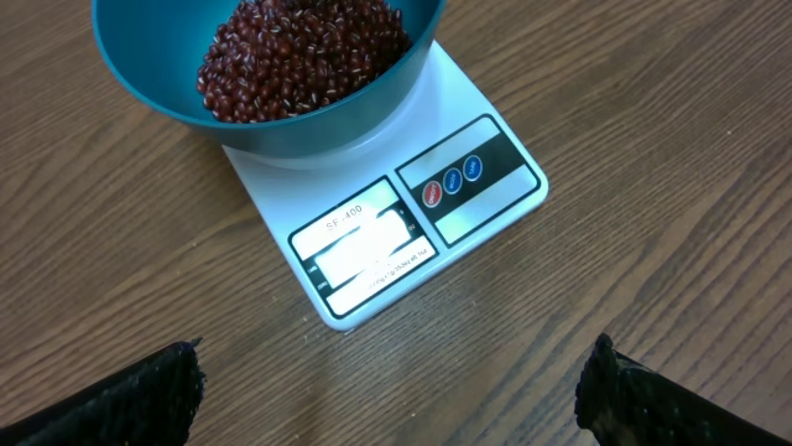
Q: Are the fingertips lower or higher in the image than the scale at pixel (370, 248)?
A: lower
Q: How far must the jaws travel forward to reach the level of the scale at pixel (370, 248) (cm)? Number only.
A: 12.7
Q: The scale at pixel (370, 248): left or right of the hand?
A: left
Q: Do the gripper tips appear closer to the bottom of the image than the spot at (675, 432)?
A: no
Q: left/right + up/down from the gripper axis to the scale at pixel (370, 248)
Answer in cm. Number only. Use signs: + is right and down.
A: -1.5, 3.9
